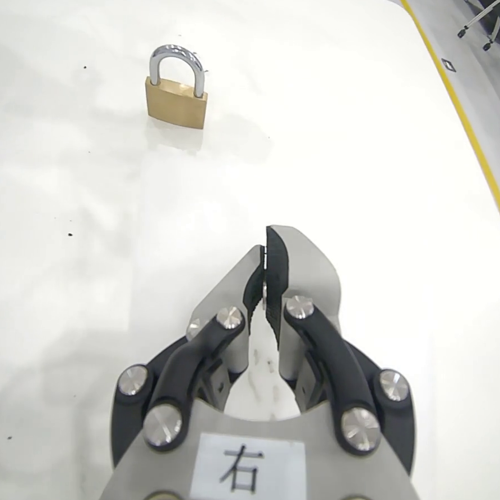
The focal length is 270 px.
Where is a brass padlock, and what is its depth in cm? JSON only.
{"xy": [172, 102], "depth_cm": 20.1}
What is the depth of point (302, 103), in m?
0.268
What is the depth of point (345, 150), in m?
0.263
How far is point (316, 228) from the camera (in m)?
0.222
